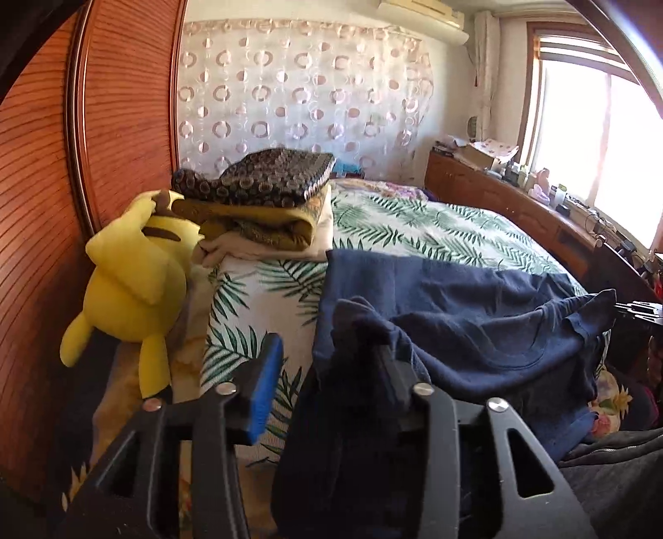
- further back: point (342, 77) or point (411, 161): Point (411, 161)
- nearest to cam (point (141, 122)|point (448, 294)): Point (448, 294)
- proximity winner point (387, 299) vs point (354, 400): Point (354, 400)
